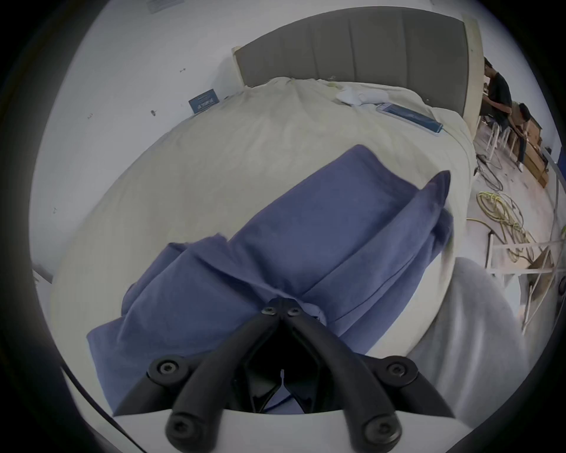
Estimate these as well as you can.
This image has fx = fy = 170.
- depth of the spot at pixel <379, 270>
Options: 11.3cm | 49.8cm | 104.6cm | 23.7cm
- 11.3cm
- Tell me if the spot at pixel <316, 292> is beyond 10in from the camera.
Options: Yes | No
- No
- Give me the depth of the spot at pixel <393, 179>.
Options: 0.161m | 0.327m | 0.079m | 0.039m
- 0.161m
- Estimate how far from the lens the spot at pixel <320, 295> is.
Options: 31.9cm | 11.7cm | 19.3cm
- 11.7cm
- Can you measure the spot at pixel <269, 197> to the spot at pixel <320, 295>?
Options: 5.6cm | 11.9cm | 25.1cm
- 11.9cm
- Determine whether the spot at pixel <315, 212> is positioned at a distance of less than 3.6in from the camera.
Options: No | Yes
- No
